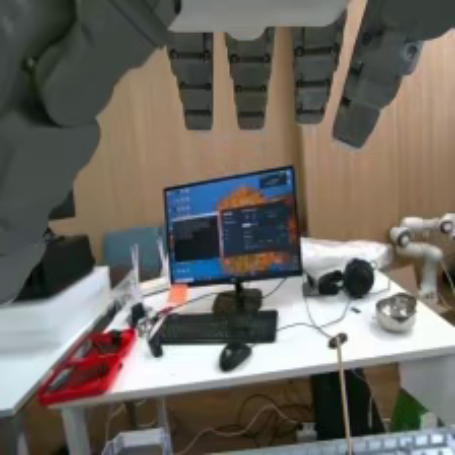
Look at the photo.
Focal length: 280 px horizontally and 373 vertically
- estimated depth of the metal bowl: 32.7 in
- width (the metal bowl): 4.4 in
- range to the thin wooden stick: 15.4 in
